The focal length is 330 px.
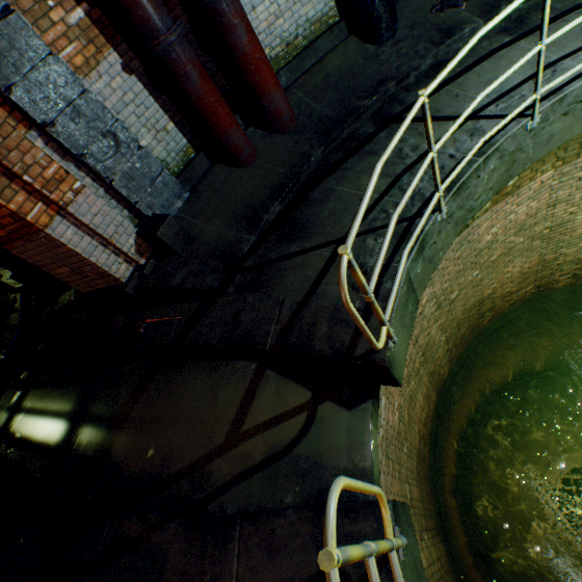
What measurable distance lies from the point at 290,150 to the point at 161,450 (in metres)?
4.18

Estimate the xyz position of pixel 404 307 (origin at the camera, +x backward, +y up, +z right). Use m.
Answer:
(-3.20, -0.15, 1.11)

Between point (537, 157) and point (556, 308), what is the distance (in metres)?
5.48

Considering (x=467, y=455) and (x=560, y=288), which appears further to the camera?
(x=467, y=455)

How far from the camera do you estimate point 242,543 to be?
2.61 metres

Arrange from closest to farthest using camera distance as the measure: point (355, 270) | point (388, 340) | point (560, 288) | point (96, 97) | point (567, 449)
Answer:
point (355, 270), point (388, 340), point (96, 97), point (560, 288), point (567, 449)

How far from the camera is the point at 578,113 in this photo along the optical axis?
11.6 ft

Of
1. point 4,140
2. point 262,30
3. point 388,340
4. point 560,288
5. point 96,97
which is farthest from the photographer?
point 560,288

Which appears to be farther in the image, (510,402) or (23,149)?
(510,402)

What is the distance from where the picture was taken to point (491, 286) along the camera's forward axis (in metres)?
6.20

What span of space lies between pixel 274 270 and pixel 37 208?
104 inches

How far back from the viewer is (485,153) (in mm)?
3375

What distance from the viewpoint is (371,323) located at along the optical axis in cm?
300

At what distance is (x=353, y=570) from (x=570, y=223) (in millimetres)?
6123

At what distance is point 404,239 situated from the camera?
328 centimetres

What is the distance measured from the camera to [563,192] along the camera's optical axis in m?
4.88

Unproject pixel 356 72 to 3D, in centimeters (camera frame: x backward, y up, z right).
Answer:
(-506, 340, 103)

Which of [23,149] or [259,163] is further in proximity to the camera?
[259,163]

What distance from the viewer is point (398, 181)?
12.3ft

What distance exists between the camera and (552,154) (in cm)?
432

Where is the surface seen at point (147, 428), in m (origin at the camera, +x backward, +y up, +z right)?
(-3.82, -1.54, -1.61)

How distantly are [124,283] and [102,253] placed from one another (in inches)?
19.2

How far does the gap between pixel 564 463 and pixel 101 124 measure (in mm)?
14012
